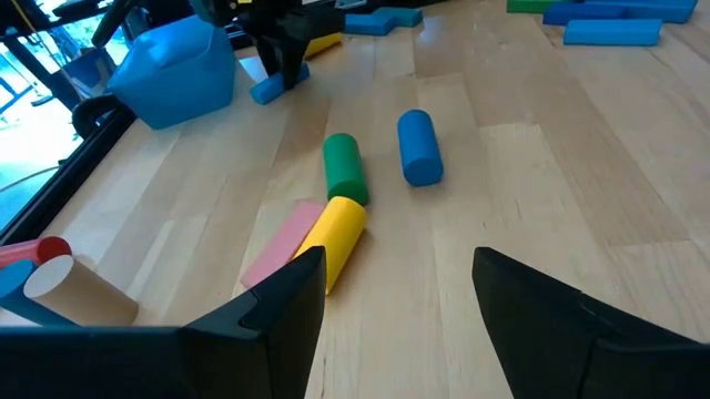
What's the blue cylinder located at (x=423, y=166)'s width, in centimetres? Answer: 2.7 cm.
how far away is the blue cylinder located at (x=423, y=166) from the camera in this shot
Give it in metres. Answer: 0.259 m.
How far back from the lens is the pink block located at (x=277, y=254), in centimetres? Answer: 24.5 cm.
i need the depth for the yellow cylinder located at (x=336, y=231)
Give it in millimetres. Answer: 232 mm.
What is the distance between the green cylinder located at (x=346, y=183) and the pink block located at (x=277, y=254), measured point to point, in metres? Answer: 0.069 m.
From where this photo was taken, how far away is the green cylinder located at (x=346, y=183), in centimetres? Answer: 25.7 cm.
